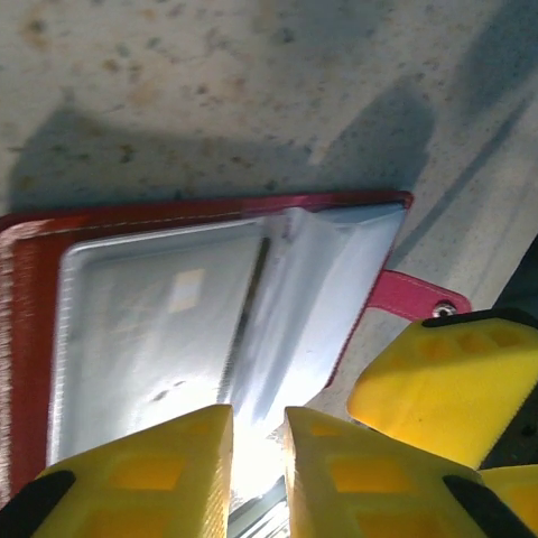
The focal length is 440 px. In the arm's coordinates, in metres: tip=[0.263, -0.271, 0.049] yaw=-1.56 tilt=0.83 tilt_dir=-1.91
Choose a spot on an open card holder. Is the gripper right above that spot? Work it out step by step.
Open card holder: pixel (16, 314)
Where the gripper would land: (172, 349)
Error right in the image ≈ -0.027 m
Error up in the image ≈ 0.032 m
Image right, in the arm's axes = (cos(yaw), sin(yaw)) = (cos(-1.56), sin(-1.56)) = (0.011, -1.000)
Image up, in the arm's axes = (-sin(yaw), cos(yaw)) = (1.000, 0.011)
Move = error right × image right + error up × image up = -0.027 × (0.011, -1.000) + 0.032 × (1.000, 0.011) = (0.032, 0.027) m
Goal = tip + move = (0.263, -0.271) + (0.032, 0.027) = (0.295, -0.244) m
Distance to move = √(0.032² + 0.027²) = 0.042 m
Lined up (within 0.02 m)? 0.042 ≥ 0.02, so no
